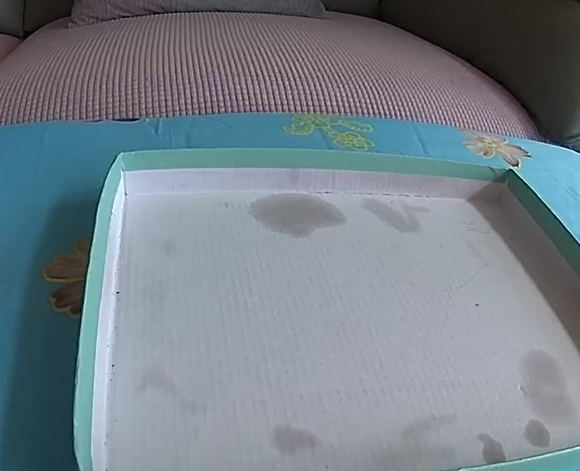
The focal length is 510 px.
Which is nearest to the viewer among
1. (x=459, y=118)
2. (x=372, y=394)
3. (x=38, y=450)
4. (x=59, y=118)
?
(x=38, y=450)

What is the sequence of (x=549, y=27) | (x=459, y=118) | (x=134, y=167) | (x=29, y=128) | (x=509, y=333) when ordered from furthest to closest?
(x=549, y=27)
(x=459, y=118)
(x=29, y=128)
(x=134, y=167)
(x=509, y=333)

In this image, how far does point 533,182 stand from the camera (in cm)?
43.4

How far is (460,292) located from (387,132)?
0.214 meters

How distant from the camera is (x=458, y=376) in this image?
23.4 cm

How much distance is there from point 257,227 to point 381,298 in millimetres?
87

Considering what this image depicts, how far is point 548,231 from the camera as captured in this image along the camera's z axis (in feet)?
1.087

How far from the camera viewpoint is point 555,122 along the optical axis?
591mm

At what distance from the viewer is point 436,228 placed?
0.339 metres

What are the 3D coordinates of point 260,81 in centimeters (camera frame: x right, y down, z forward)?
(-2.7, -16.6, 52.8)

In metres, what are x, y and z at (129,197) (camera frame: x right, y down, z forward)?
(-0.103, -0.027, 0.320)

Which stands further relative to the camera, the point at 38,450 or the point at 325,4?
the point at 325,4

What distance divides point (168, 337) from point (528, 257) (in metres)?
0.249

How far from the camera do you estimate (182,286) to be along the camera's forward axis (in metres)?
0.258

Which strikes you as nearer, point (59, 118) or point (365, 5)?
point (59, 118)

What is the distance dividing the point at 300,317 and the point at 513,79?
23.09 inches

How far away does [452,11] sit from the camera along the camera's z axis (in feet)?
2.634

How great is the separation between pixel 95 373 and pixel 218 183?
0.176 metres

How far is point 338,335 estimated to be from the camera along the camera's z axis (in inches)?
9.63

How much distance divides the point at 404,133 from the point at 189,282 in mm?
282

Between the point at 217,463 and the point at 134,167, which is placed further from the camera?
the point at 134,167

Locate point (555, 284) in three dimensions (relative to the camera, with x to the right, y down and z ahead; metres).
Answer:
(0.180, 0.024, 0.310)

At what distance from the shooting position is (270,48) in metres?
0.604
